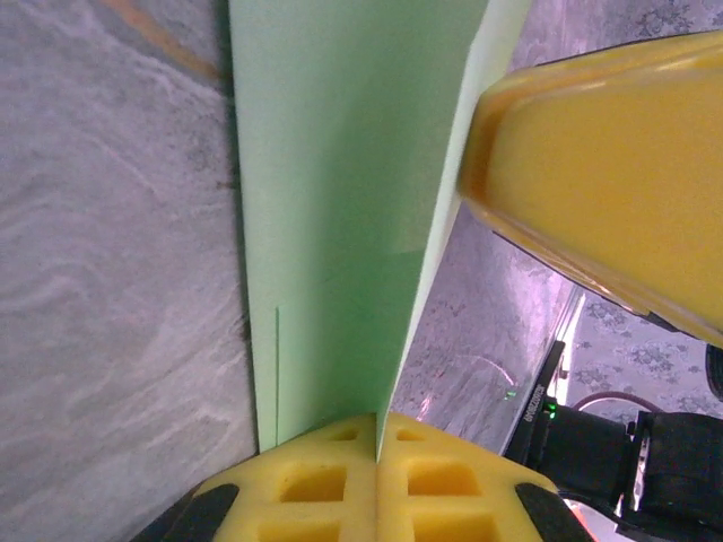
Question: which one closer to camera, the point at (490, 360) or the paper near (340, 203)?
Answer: paper near (340, 203)

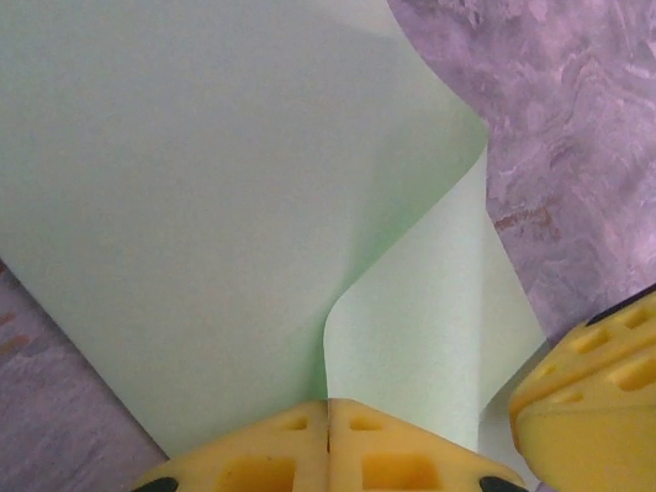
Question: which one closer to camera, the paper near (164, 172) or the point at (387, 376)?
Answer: paper near (164, 172)

